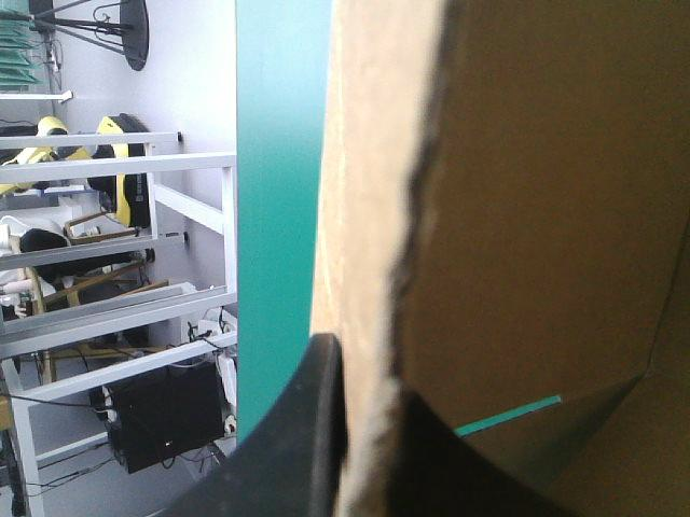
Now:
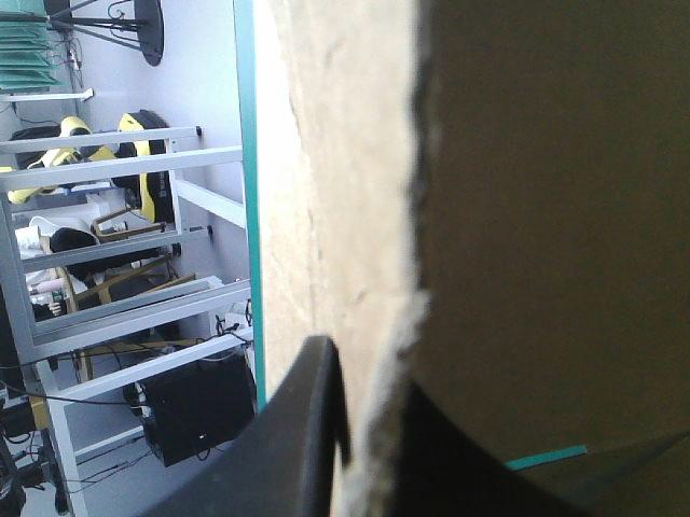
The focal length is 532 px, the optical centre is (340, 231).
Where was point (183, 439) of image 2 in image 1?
[148, 447]
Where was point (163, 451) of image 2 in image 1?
[127, 458]
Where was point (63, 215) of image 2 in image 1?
[34, 217]
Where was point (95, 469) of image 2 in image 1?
[56, 474]
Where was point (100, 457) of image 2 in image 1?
[62, 462]
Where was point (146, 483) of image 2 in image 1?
[107, 491]
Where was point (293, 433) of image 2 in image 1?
on the gripper
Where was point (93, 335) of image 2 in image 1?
[60, 336]
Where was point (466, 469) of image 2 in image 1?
on the gripper
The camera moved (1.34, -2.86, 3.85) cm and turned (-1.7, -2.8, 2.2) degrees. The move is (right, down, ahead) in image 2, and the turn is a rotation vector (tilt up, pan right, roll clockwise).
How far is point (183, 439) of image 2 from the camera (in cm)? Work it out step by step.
Match in image 1: (148, 447)
Lens distortion: small
With the camera's turn undone = (148, 447) rotated by (1.7, 2.8, -2.2) degrees = (187, 432)
Shift in y = 432 - 439 = -7 px, too small to triangulate
Depth by eye ≈ 323.1 cm
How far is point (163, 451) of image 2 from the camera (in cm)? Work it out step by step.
Match in image 1: (127, 458)
Lens distortion: small
With the camera's turn undone = (127, 458) rotated by (1.7, 2.8, -2.2) degrees = (167, 443)
Shift in y = 443 - 451 = -8 px, too small to triangulate
Depth by eye ≈ 318.0 cm
